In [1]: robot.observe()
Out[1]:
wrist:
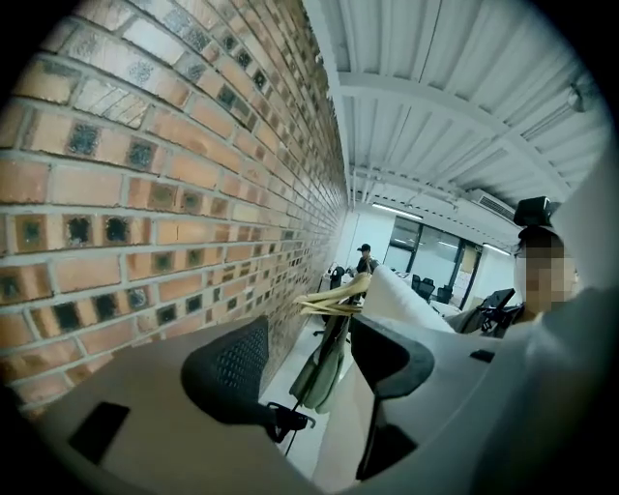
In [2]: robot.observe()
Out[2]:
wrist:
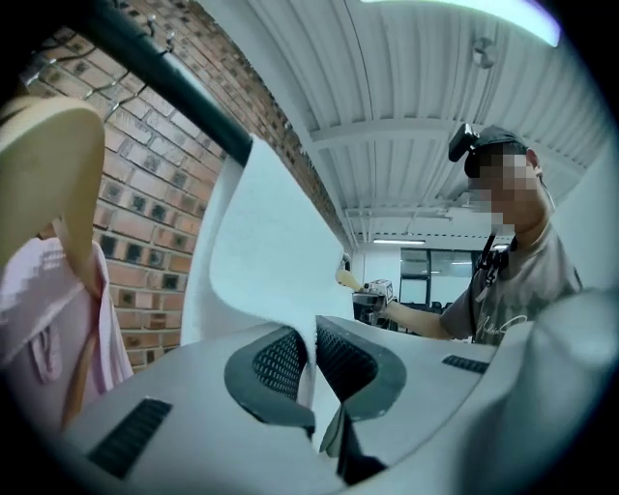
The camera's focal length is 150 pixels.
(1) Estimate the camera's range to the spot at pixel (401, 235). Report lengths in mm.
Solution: 3796 millimeters
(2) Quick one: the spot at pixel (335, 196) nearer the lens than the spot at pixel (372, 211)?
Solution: yep
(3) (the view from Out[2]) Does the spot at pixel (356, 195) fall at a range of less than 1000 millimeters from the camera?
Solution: nope
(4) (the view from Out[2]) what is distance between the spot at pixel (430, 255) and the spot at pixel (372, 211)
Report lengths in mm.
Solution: 2991 millimeters
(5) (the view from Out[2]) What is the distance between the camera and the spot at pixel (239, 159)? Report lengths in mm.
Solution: 93 millimeters
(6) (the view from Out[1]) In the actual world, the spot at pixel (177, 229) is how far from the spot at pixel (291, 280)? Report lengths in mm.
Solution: 819 millimeters
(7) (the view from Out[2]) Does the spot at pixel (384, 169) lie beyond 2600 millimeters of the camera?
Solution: nope
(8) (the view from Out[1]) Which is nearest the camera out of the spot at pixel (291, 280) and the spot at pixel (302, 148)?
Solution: the spot at pixel (302, 148)
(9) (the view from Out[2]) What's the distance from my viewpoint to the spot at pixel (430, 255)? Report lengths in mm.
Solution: 3647 millimeters
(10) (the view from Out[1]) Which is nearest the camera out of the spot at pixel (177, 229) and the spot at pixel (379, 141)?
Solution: the spot at pixel (177, 229)
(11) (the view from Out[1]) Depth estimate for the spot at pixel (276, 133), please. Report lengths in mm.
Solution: 408 millimeters
